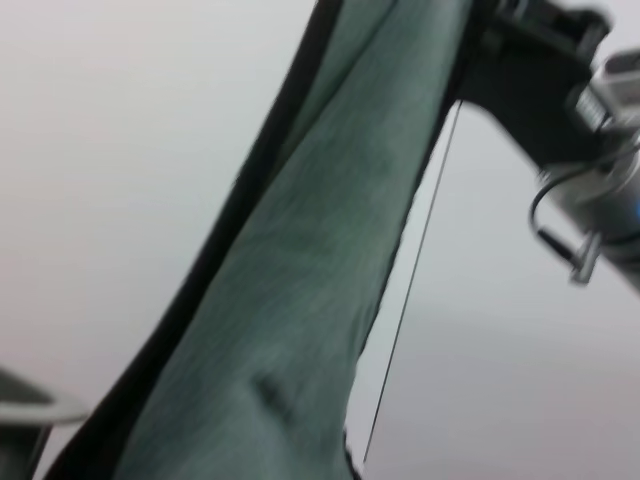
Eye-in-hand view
[request] What is the depth value of the spot at x=497, y=254? Measure in inches. Digits only.
[reply] 32.8
[request] Estimate the distance from the camera to the spot at x=616, y=18. Measure in inches. Digits only.
[reply] 34.7
[request] Quick sanity check: the spot at x=601, y=462 more than 20in out from the camera? (yes/no)
[reply] yes
[request] Quick one: depth of the spot at x=462, y=450? Measure in inches. Digits only.
[reply] 30.2
